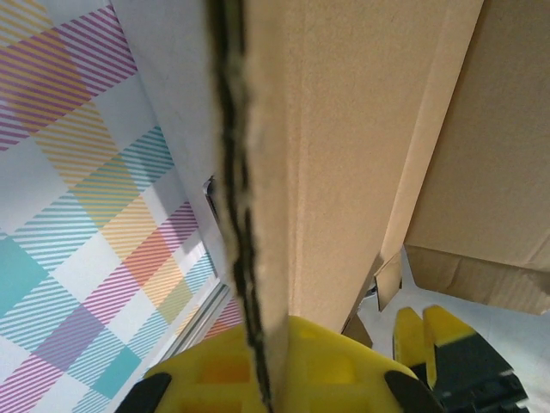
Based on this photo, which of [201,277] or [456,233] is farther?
[201,277]

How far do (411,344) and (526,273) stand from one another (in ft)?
0.407

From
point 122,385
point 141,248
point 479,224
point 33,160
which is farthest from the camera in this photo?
point 122,385

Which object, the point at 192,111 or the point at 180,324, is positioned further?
the point at 180,324

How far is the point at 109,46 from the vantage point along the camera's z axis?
427 mm

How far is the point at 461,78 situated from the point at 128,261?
55.4cm

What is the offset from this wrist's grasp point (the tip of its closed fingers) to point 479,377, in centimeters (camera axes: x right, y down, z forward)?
(15.8, 9.4, 16.3)

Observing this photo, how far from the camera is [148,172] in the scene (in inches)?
21.96

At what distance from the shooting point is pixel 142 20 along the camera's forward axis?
1.314 ft

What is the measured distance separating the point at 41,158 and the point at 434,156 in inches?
16.96

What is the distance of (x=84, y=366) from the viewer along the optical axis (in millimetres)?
580

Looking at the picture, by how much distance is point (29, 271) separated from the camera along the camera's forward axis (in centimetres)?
43.9

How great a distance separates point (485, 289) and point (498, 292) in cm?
1.1

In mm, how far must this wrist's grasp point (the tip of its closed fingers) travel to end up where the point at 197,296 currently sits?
783

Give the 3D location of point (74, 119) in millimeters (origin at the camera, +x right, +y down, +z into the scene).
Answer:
(-248, -112, 422)

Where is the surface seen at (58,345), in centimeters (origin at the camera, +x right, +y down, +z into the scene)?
(-32.9, 21.3, 51.7)

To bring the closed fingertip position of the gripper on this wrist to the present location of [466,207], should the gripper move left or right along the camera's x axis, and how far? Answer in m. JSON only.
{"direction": "right", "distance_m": 0.166}

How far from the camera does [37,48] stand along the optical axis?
1.188ft

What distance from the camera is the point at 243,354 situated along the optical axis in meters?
0.072

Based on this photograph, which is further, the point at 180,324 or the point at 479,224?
the point at 180,324

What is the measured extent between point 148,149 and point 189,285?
1.201 ft

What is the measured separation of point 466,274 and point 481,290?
23 millimetres

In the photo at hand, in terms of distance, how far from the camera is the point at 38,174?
0.408 m

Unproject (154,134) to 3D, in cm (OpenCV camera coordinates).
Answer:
(-18.8, -11.7, 54.1)

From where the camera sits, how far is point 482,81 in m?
0.234

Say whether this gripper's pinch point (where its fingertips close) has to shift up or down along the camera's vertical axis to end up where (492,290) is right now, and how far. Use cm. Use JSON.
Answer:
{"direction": "down", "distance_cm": 4.4}

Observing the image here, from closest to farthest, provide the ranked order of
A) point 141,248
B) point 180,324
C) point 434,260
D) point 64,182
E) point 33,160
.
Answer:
point 434,260 → point 33,160 → point 64,182 → point 141,248 → point 180,324
